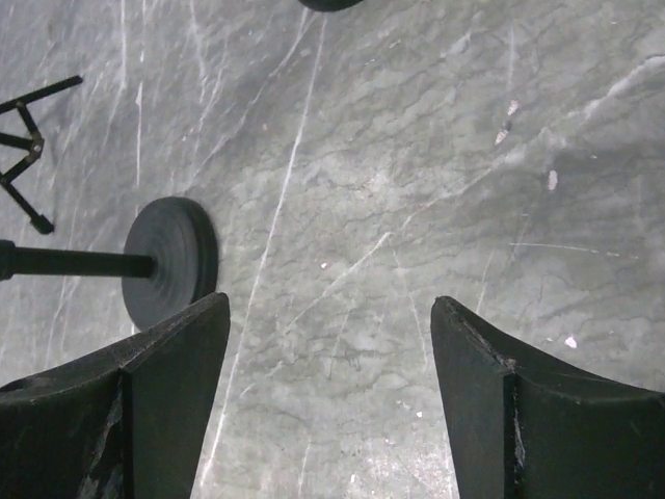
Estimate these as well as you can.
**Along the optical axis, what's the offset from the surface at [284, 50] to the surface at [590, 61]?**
about -11.6 cm

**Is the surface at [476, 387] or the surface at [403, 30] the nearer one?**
the surface at [476, 387]

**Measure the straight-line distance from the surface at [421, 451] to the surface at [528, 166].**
about 14.2 cm

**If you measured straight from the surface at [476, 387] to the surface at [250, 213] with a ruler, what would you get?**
about 23.2 cm

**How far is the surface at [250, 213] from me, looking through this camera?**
about 30.5 cm

